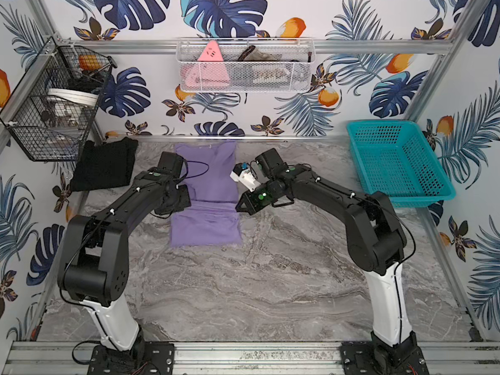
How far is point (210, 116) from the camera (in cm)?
119.6
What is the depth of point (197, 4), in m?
0.88
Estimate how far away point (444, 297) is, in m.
0.86
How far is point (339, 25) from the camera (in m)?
0.93
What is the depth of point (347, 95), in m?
1.12
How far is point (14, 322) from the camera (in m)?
0.80
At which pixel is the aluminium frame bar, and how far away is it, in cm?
(62, 46), 93.1 cm
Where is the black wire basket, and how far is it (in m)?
(50, 115), 0.950 m
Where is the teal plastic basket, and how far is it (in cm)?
(397, 163), 116.8 cm
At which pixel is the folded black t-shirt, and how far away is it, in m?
(107, 165), 1.118 m
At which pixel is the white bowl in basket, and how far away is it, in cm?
(80, 100), 81.3 cm
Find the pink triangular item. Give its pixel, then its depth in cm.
(210, 68), 94.3 cm
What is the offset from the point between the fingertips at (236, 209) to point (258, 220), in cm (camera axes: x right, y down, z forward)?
7.0, 4.0, 5.5
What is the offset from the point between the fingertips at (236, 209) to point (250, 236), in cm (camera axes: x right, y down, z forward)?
4.1, 8.7, 1.8
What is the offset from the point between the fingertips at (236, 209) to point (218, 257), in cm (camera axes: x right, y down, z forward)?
-5.4, 14.1, -2.8
